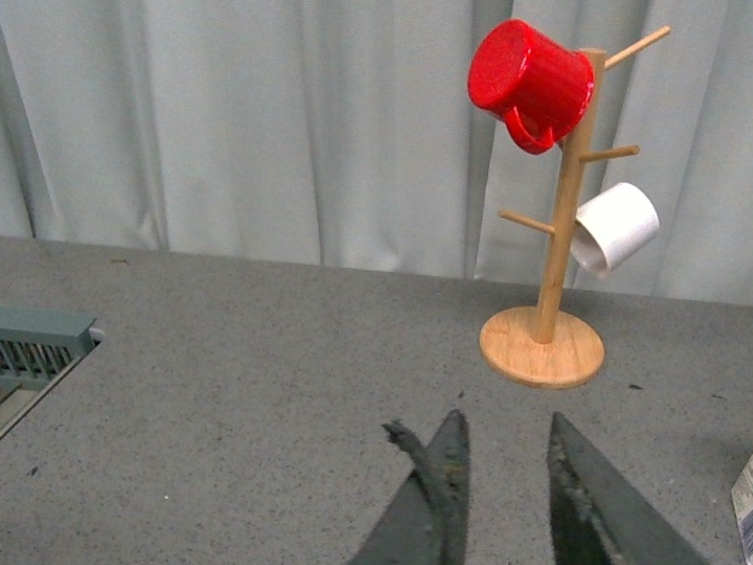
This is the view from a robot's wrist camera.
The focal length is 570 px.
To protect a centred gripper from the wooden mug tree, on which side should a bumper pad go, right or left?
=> right
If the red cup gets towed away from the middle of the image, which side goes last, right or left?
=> left
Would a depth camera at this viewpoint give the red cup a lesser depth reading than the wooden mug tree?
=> yes
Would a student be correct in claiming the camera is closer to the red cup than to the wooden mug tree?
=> yes
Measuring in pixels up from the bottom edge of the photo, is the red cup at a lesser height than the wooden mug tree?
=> no
